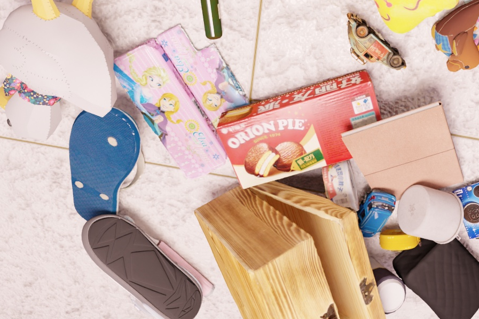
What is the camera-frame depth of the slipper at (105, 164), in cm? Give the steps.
Edges: (85, 111), (94, 217)
Actual size across the view ≈ 17.7 cm
Size in pixels = √((94 - 85)² + (217 - 111)²) = 106 px
Focal length ≈ 490 px
Depth = focal length · actual size / size in pixels = 490 · 17.7 / 106 = 81.8 cm
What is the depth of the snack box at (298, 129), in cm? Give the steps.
Edges: (225, 153), (378, 105)
Actual size across the view ≈ 24.1 cm
Size in pixels = √((378 - 225)² + (153 - 105)²) = 160 px
Depth = focal length · actual size / size in pixels = 490 · 24.1 / 160 = 73.8 cm
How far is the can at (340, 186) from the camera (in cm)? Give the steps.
Edges: (344, 160), (354, 211)
Actual size across the view ≈ 8.2 cm
Size in pixels = √((354 - 344)² + (211 - 160)²) = 52 px
Depth = focal length · actual size / size in pixels = 490 · 8.2 / 52 = 77.3 cm
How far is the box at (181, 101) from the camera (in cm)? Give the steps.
Edges: (141, 44), (225, 163)
Actual size across the view ≈ 22.7 cm
Size in pixels = √((225 - 141)² + (163 - 44)²) = 146 px
Depth = focal length · actual size / size in pixels = 490 · 22.7 / 146 = 76.2 cm
